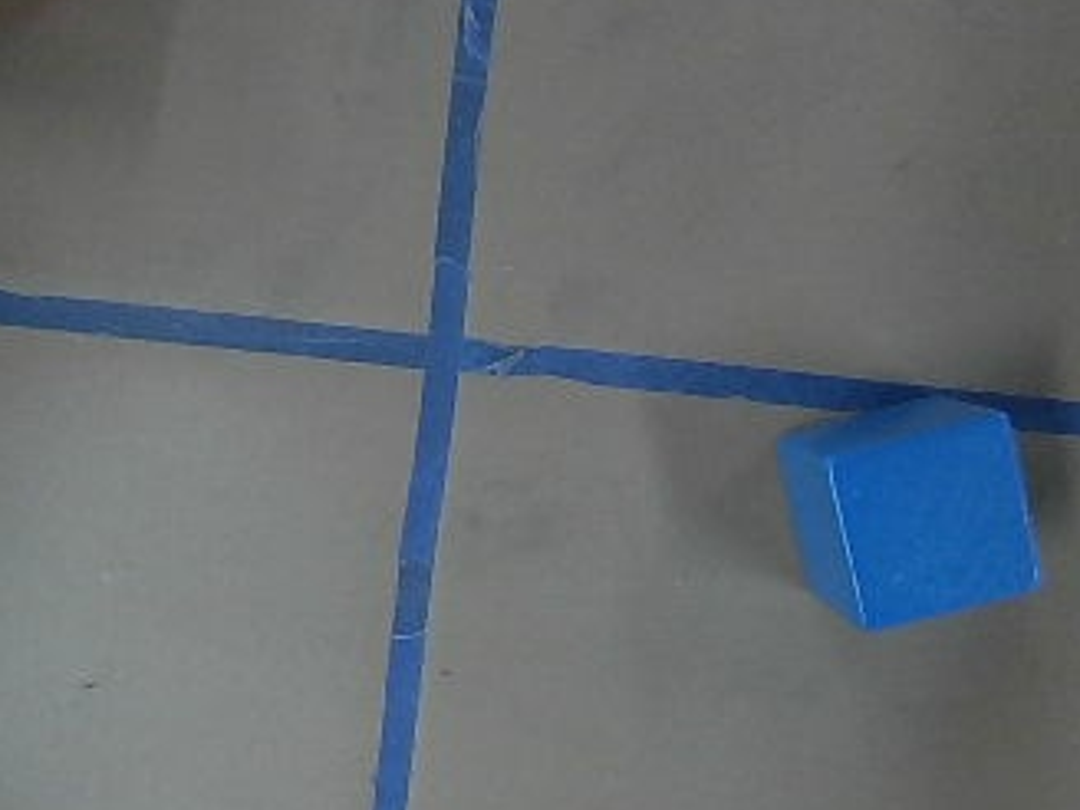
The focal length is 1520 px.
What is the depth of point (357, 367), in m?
0.439
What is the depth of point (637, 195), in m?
0.432
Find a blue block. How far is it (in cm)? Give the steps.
Position in the image: (907, 498)
Opposite edges: (888, 411), (935, 612)
Apparent size = sqrt((935 - 888)^2 + (612 - 411)^2) = 206 px
Actual size ≈ 5.6 cm
Depth = focal length * actual size / apparent size = 1520 * 5.6 / 206 = 41.3 cm
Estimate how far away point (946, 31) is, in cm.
42.6
